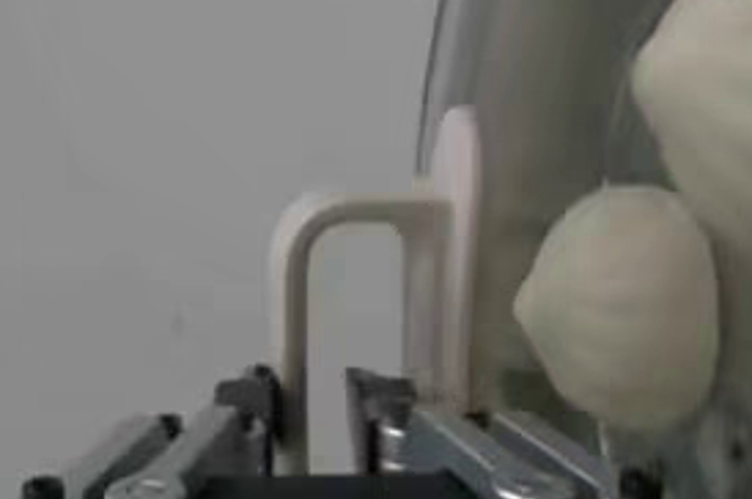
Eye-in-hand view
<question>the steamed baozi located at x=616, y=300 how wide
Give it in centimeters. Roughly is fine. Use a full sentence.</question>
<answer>The span of the steamed baozi located at x=616, y=300 from edge to edge is 6 centimeters.</answer>
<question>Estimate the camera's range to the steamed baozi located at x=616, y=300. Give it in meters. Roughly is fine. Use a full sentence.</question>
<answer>The steamed baozi located at x=616, y=300 lies at roughly 0.27 meters from the camera.</answer>
